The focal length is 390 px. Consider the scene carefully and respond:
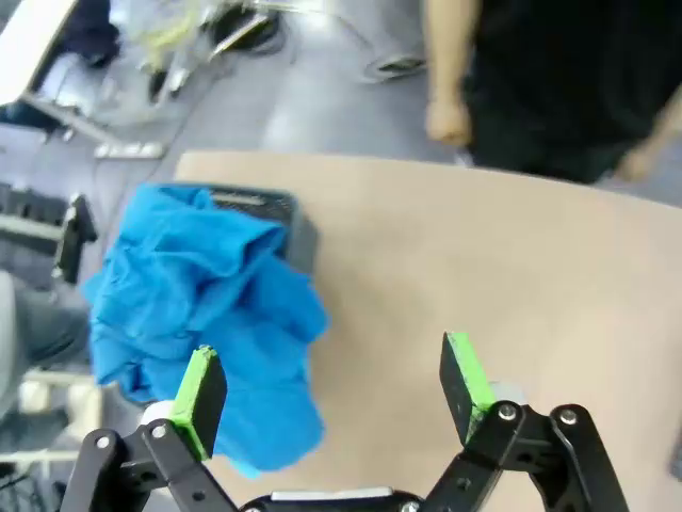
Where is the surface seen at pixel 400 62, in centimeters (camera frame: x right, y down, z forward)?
(24.7, -85.2, 144.2)

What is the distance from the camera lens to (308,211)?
0.548m

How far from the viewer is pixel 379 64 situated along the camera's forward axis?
146.5 centimetres

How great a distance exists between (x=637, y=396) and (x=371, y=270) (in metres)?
0.440

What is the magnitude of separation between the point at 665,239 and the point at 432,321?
15.08 inches

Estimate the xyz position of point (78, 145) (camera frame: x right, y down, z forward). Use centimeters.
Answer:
(-156.6, -72.9, 185.6)

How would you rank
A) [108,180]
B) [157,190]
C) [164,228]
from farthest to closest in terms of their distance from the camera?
[108,180]
[157,190]
[164,228]

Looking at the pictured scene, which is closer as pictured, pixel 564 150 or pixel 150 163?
pixel 564 150

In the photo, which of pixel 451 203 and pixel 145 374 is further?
pixel 451 203

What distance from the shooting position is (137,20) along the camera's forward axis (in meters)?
1.694

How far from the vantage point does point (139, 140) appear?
1723 mm

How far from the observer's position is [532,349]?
464 mm

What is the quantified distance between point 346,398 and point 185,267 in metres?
0.298

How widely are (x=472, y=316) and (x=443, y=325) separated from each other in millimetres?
40

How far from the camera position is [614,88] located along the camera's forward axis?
1.220 ft

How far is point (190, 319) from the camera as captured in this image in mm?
321

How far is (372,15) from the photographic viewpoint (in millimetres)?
1500

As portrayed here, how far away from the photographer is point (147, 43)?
156.7 cm

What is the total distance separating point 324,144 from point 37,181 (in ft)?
6.466

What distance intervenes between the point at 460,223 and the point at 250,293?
0.959ft

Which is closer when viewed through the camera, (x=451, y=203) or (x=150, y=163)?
(x=451, y=203)

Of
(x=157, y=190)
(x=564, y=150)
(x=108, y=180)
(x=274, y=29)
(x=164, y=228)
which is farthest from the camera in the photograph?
(x=108, y=180)

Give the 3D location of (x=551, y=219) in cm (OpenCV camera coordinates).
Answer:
(28.7, -6.6, 47.1)
